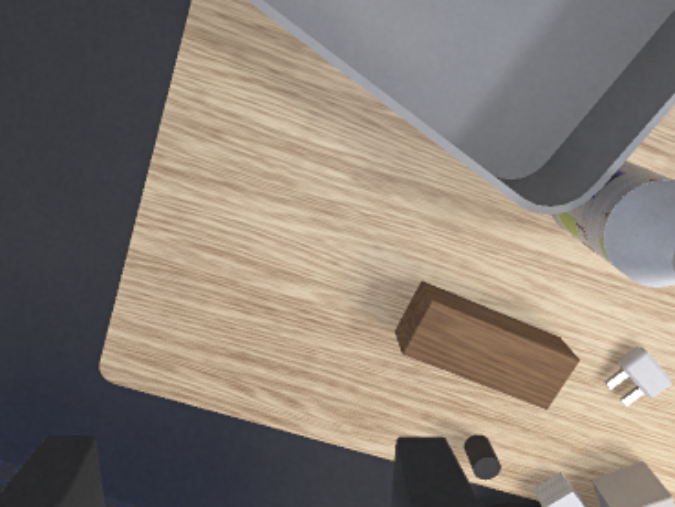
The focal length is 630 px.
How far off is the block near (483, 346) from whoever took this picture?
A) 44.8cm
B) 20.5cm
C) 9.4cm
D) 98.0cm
A
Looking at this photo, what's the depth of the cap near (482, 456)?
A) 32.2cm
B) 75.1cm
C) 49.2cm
C
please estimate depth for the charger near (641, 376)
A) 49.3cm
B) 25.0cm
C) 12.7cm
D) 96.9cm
A
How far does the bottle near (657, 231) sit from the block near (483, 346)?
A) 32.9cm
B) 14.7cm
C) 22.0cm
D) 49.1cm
B
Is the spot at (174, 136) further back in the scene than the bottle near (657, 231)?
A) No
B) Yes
B
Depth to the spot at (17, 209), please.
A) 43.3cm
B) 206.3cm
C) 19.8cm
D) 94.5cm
A
